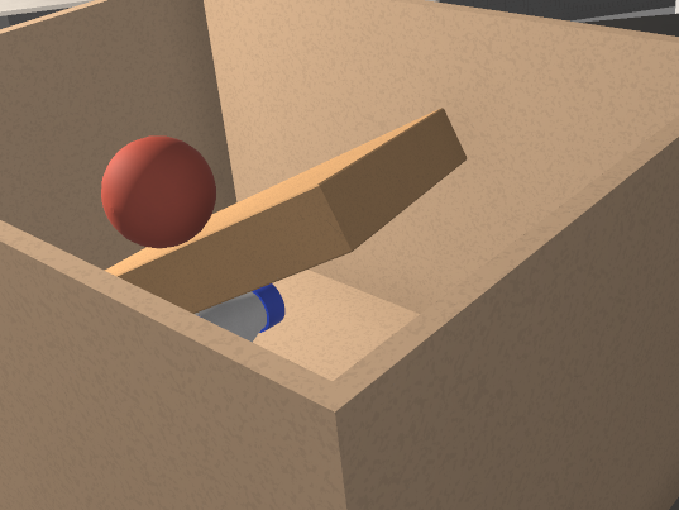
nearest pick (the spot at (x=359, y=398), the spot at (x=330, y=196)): spot at (x=359, y=398)
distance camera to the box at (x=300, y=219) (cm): 40.1
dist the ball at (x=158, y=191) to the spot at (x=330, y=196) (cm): 7.9
